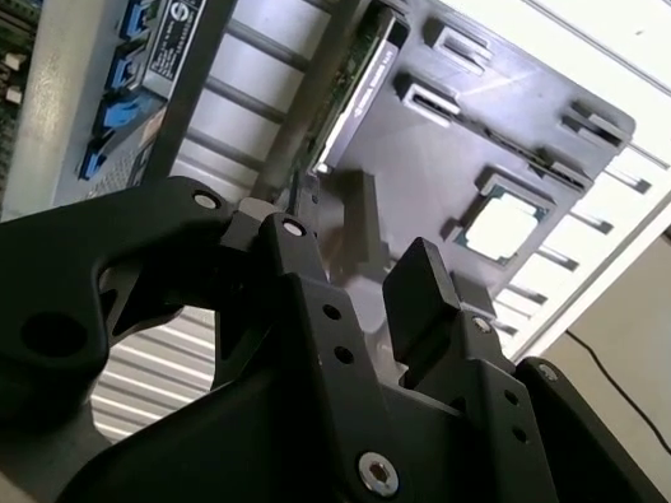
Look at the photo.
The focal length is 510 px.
How far is it from the spot at pixel x=669, y=177 over to the spot at pixel x=197, y=154? [centimeters] Answer: roughly 34.4 centimeters
How far is it from the spot at pixel x=434, y=88 over to the spot at pixel x=199, y=195? [centimeters] Answer: roughly 25.1 centimeters
How far is it from the spot at pixel x=473, y=324 over to the spot at pixel x=206, y=420? [centimeters] Answer: roughly 7.4 centimeters
